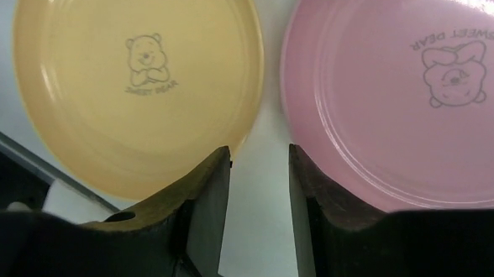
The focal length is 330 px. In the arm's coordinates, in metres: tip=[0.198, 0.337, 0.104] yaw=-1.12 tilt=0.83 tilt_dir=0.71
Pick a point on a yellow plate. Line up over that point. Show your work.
Yellow plate: pixel (139, 47)
Where the gripper would land: (293, 130)
Gap right in the image ~ -0.117 m
Gap up in the image ~ 0.059 m
Image right, in the arm's axes = (cos(yaw), sin(yaw)) = (cos(-1.12), sin(-1.12)) = (0.436, -0.900)
Image up, in the arm's axes = (-sin(yaw), cos(yaw)) = (0.900, 0.436)
Move = gap right * image right + gap up * image up = -0.117 * (0.436, -0.900) + 0.059 * (0.900, 0.436) = (0.002, 0.131) m
Goal = tip + move = (0.198, 0.337) + (0.002, 0.131) = (0.200, 0.468) m
Distance to move = sqrt(0.002**2 + 0.131**2) = 0.131 m
Already lined up (within 0.02 m)? 0.131 >= 0.02, so no
